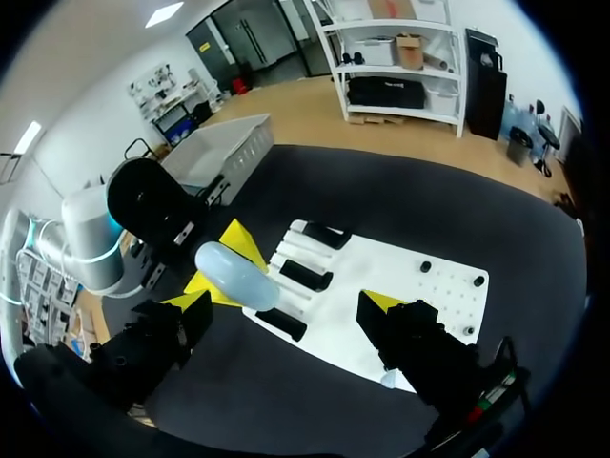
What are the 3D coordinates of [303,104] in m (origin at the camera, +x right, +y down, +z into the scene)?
(0.147, -1.559, 2.333)

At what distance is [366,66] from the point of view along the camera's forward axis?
1.193 m

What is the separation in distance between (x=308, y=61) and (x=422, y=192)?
3780 mm

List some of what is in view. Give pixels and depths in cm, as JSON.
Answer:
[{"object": "pale blue case", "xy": [235, 275], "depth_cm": 10.2}]

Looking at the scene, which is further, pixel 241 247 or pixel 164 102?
pixel 164 102

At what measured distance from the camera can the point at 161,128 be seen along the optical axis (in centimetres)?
312.5

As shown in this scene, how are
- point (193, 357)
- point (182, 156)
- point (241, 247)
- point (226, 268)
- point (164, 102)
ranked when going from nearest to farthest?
1. point (226, 268)
2. point (241, 247)
3. point (193, 357)
4. point (182, 156)
5. point (164, 102)

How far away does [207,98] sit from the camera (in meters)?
3.475

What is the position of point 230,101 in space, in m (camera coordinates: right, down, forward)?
(-1.386, -2.708, 3.771)

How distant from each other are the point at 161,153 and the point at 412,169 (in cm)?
405.9

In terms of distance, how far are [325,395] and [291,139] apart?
1.994m

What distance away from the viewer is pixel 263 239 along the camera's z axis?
31.4cm

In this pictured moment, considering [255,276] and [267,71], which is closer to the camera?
[255,276]

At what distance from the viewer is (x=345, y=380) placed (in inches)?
6.50

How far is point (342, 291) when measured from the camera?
0.735 feet

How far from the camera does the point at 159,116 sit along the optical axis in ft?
10.081

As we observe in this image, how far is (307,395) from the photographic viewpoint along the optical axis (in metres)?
0.166

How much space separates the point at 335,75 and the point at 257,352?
195.5cm
